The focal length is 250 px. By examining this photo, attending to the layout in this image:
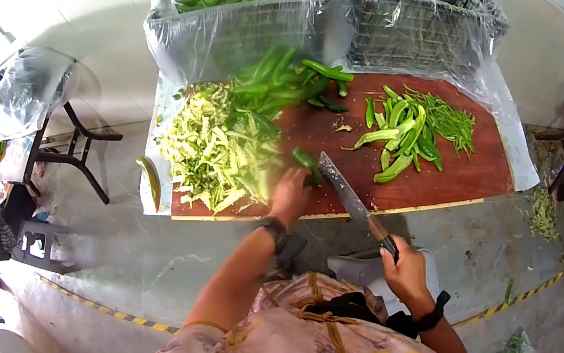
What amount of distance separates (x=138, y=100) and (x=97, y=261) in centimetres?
104.6

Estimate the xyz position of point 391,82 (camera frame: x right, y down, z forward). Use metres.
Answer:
(0.324, -0.275, 0.661)

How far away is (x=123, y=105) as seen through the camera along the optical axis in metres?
1.296

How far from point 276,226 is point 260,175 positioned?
16.2cm

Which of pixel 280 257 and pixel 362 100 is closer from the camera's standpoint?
pixel 280 257

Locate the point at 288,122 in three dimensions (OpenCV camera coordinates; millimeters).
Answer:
(18, -137, 639)

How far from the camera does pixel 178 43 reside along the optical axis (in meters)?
0.498

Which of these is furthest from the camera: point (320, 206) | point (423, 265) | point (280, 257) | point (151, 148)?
point (151, 148)

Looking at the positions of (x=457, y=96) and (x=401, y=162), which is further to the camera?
(x=457, y=96)

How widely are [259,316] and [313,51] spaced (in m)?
0.600

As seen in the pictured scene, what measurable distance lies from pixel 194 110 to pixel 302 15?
0.341 meters

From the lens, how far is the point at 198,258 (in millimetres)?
1256

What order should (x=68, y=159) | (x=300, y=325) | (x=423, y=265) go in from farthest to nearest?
(x=68, y=159) > (x=423, y=265) > (x=300, y=325)

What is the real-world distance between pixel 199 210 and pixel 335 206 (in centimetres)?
31.3

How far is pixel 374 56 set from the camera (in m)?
0.624

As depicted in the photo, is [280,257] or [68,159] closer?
[280,257]

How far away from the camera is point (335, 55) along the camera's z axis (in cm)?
68.6

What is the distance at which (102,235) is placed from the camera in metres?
1.282

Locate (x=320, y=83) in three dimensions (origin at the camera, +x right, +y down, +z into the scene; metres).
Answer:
(0.100, -0.242, 0.622)

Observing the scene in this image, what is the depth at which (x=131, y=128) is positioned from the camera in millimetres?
1532

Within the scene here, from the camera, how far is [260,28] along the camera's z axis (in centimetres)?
51.9

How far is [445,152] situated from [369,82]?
29.3 centimetres

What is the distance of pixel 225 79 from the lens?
2.227ft
